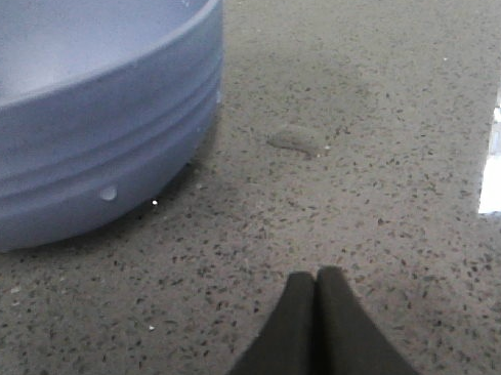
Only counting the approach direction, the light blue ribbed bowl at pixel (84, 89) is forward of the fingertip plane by 2.6 cm.
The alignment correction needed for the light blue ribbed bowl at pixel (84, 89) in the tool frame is 5.8 cm to the left and 4.6 cm up.
